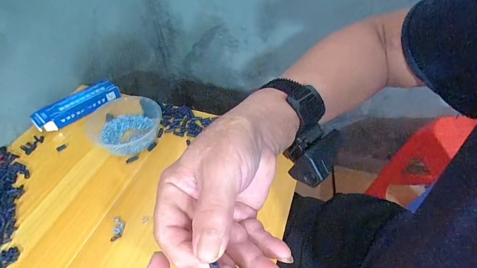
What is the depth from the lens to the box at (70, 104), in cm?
64.4
